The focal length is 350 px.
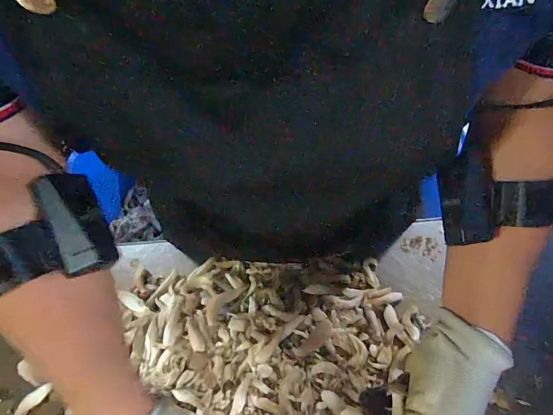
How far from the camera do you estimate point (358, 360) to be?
0.385 m

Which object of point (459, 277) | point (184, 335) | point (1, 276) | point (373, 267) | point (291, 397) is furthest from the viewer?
point (373, 267)

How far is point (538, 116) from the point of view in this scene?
27.6cm

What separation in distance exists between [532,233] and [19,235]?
378mm

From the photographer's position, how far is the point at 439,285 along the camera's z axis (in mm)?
449

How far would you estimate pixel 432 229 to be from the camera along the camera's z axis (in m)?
0.497

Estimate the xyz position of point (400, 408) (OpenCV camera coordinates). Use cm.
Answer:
(11.0, 17.8, 29.5)

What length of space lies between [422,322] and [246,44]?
1.206 feet

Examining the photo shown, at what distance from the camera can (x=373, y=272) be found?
463 mm

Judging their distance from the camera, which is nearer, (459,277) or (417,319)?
(459,277)

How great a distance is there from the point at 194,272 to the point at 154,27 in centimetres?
30.3

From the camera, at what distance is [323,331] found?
1.319 ft

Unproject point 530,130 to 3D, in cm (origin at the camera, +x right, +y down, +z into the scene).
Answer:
(20.3, -6.0, 27.7)

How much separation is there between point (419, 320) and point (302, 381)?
0.165 m

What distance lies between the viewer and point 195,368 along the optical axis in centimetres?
39.8

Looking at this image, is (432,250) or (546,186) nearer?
(546,186)

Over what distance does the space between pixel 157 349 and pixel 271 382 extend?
136 mm

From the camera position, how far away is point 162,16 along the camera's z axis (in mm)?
284

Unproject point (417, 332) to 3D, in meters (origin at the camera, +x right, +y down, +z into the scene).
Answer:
(0.166, 0.148, 0.397)

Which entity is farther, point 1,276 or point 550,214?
point 550,214

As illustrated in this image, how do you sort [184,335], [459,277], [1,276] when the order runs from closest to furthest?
[1,276] → [459,277] → [184,335]

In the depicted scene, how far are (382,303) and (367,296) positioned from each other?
2.2 centimetres

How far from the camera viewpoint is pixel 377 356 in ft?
1.293
